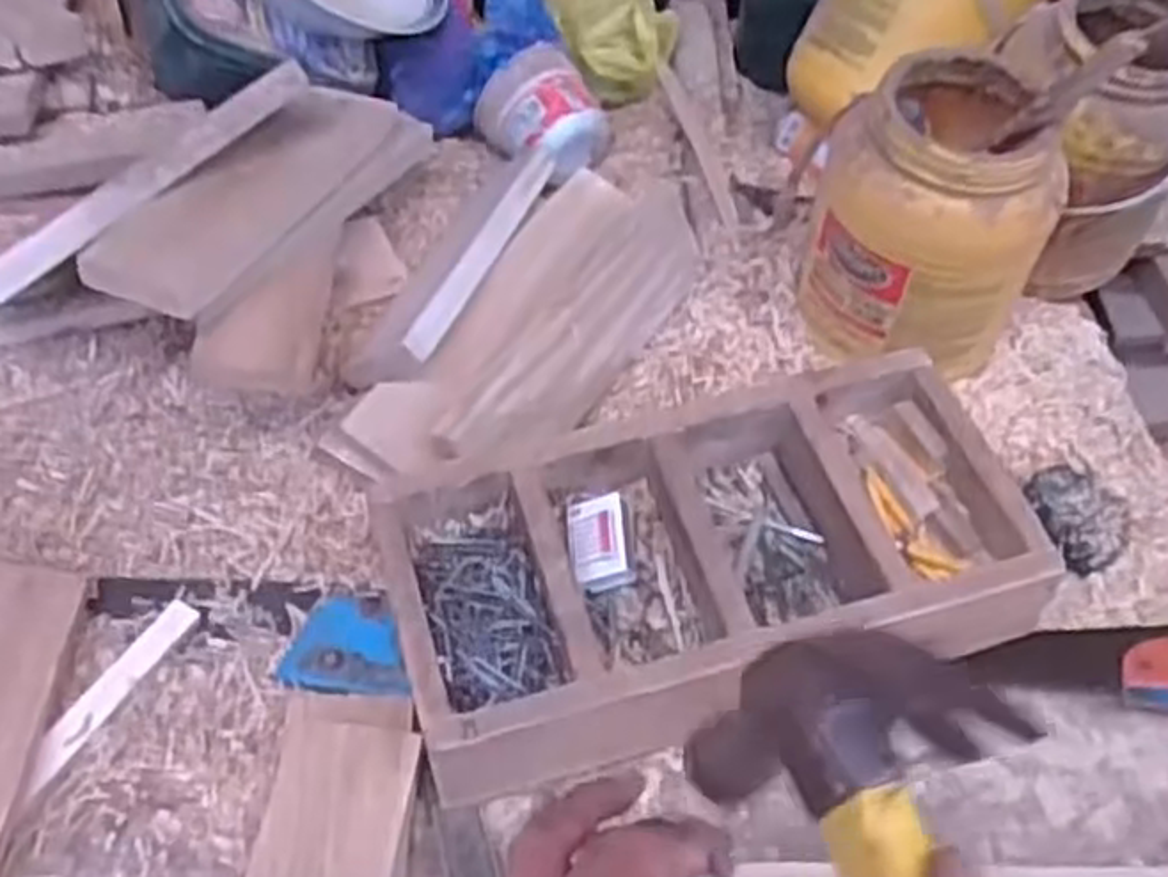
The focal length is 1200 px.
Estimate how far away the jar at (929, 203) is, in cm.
83.5
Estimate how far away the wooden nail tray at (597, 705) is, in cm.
72.1
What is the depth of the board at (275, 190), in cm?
80.5
